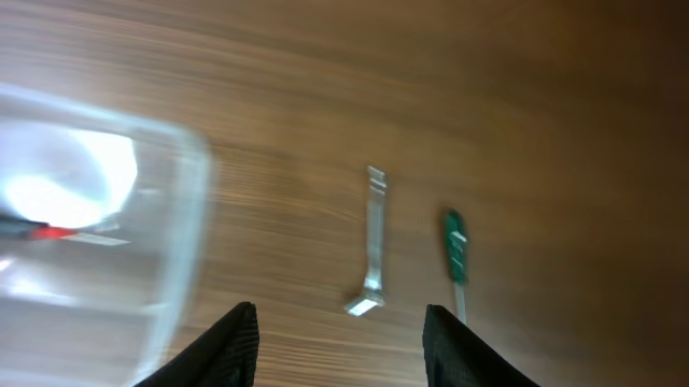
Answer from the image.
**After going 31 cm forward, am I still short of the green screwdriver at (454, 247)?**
no

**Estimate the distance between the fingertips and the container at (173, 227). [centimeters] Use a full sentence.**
Distance from the claw tips to the container at (173, 227) is estimated at 27.7 cm.

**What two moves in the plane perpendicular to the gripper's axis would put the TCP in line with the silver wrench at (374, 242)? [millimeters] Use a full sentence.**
To line the gripper up with the silver wrench at (374, 242) in its own frame, it should move 31 mm to the right and 117 mm down.

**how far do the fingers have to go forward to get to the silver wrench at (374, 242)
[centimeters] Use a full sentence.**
Along the tool axis, the silver wrench at (374, 242) sits beyond the tool tip by 22.2 cm.

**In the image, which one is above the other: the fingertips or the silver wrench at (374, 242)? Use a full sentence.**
In the image, the silver wrench at (374, 242) is above the fingertips.

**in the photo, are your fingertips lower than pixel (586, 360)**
No.

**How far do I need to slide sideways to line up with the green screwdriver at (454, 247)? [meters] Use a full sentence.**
Seen from the wrist camera, the green screwdriver at (454, 247) is offset from the fingertips by 0.113 m to the right.

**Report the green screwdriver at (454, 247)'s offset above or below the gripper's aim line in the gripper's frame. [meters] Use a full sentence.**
The up/down move of the end effector in its own frame that lines it up with the green screwdriver at (454, 247) is 0.126 m down.

